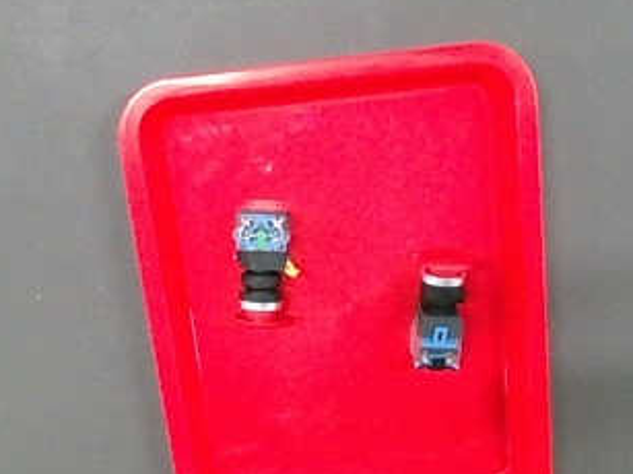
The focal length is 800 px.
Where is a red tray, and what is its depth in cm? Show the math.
Location: (401, 157)
Edge pixels: (150, 321), (542, 277)
Size in pixels = sqrt((542 - 150)**2 + (321 - 277)**2) = 394 px
Actual size ~ 26.3 cm
Depth = focal length * actual size / size in pixels = 800 * 26.3 / 394 = 53.4 cm
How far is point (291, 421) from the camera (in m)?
0.58
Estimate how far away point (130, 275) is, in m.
0.56
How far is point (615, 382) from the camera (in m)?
0.58
